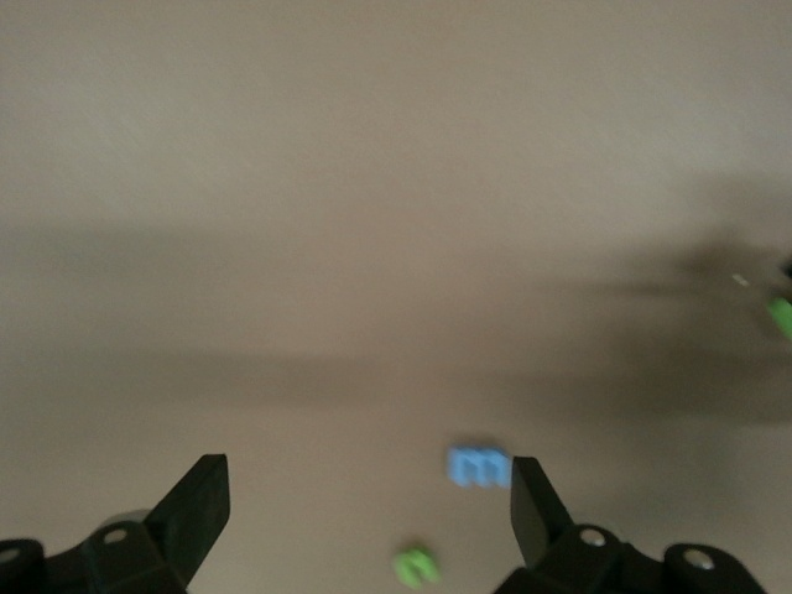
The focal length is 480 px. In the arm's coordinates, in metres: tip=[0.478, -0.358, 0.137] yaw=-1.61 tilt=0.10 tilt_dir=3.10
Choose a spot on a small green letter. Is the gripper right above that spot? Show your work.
Small green letter: pixel (418, 564)
Where the gripper would land: (383, 357)
Gap right in the image ~ 0.020 m
Gap up in the image ~ -0.151 m
Image right, in the arm's axes = (cos(yaw), sin(yaw)) = (cos(-1.61), sin(-1.61)) = (-0.039, -0.999)
Image up, in the arm's axes = (-sin(yaw), cos(yaw)) = (0.999, -0.039)
Move = gap right * image right + gap up * image up = 0.020 * (-0.039, -0.999) + (-0.151) * (0.999, -0.039) = (-0.152, -0.014) m
New position = tip + move = (0.478, -0.358) + (-0.152, -0.014) = (0.326, -0.372) m
Distance to move = sqrt((-0.152)**2 + (-0.014)**2) = 0.153 m
Lined up (within 0.02 m)? 0.153 >= 0.02, so no
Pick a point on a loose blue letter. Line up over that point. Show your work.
Loose blue letter: pixel (477, 465)
Where the gripper would land: (383, 357)
Gap right in the image ~ 0.060 m
Gap up in the image ~ -0.075 m
Image right, in the arm's axes = (cos(yaw), sin(yaw)) = (cos(-1.61), sin(-1.61)) = (-0.039, -0.999)
Image up, in the arm's axes = (-sin(yaw), cos(yaw)) = (0.999, -0.039)
Move = gap right * image right + gap up * image up = 0.060 * (-0.039, -0.999) + (-0.075) * (0.999, -0.039) = (-0.077, -0.057) m
New position = tip + move = (0.478, -0.358) + (-0.077, -0.057) = (0.401, -0.415) m
Distance to move = sqrt((-0.077)**2 + (-0.057)**2) = 0.096 m
Lined up already (within 0.02 m)? 0.096 >= 0.02, so no
